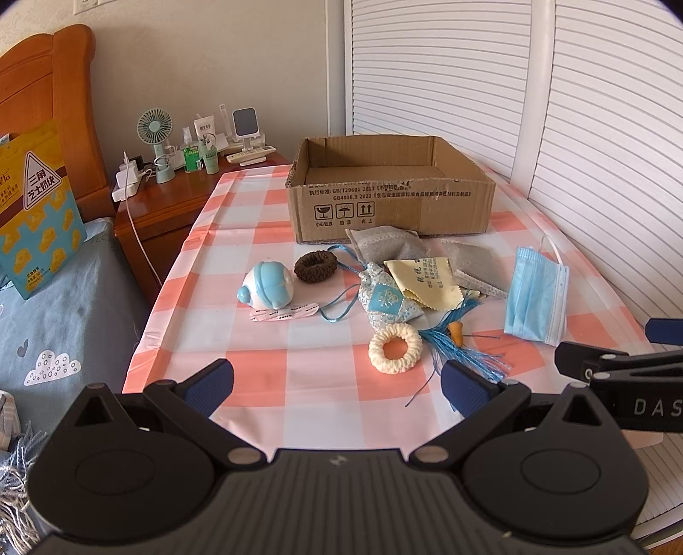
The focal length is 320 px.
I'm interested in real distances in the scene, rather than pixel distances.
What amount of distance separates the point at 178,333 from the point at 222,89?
925 mm

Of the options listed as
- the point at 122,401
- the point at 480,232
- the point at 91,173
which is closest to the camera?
the point at 122,401

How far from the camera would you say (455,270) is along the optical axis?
0.32 m

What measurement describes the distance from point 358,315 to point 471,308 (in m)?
0.11

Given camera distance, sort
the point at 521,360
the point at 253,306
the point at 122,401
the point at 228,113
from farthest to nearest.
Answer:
the point at 228,113 > the point at 253,306 > the point at 521,360 > the point at 122,401

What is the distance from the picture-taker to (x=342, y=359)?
0.855ft

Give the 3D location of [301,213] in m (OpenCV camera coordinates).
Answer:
(-0.042, -0.085, 0.360)

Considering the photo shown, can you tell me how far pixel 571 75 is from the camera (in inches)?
13.02

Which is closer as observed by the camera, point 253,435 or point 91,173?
point 253,435

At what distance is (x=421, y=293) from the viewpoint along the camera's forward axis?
30.4 cm

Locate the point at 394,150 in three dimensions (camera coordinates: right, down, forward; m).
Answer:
(0.105, -0.255, 0.548)

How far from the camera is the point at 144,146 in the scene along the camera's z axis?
0.83m

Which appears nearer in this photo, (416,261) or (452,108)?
(416,261)

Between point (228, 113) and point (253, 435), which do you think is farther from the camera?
point (228, 113)

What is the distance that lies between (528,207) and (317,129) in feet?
2.91

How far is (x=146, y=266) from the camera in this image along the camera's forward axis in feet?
2.19

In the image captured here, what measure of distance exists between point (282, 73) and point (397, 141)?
668mm

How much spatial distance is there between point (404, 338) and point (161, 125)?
832mm

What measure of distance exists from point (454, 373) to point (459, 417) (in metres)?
0.12

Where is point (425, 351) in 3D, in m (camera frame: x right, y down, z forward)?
(0.075, 0.055, 0.259)

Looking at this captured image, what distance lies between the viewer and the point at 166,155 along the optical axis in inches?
29.15

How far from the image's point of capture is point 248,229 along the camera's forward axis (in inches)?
16.47

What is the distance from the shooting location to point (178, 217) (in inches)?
25.27
